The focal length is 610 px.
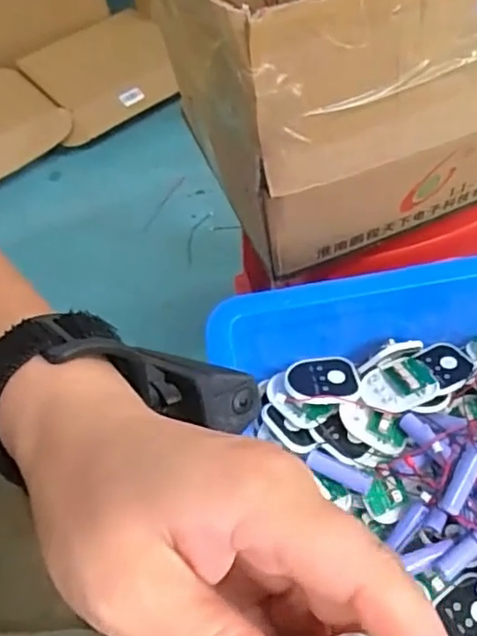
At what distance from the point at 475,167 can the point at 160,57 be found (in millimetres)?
1123

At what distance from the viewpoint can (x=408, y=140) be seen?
467mm

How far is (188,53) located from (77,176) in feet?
3.454

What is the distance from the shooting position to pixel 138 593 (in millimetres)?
148

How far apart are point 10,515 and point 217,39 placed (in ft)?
1.032

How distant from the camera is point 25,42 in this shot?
171.4 cm

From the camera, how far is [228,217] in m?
1.354

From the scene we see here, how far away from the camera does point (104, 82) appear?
1.532 metres

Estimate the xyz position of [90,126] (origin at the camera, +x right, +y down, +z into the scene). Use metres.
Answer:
(-0.356, -0.479, 1.576)

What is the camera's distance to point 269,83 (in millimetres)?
398

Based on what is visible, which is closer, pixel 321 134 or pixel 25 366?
pixel 25 366

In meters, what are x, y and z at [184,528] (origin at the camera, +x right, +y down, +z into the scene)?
(-0.012, 0.050, 0.152)

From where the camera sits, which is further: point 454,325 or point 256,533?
point 454,325

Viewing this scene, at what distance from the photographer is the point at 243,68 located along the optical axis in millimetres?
390

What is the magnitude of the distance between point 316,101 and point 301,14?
2.36 inches

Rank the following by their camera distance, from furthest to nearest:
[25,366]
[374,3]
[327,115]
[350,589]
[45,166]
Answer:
[45,166] > [327,115] > [374,3] > [25,366] > [350,589]

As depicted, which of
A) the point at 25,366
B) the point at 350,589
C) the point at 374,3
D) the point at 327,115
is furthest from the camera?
the point at 327,115

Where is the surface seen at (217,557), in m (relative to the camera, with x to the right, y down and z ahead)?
(-0.004, 0.058, 0.152)

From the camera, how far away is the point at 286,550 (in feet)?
0.470

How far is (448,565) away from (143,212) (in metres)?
1.132

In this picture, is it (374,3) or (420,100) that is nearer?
(374,3)

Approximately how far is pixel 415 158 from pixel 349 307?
0.144m

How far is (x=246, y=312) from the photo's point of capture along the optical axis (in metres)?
0.434
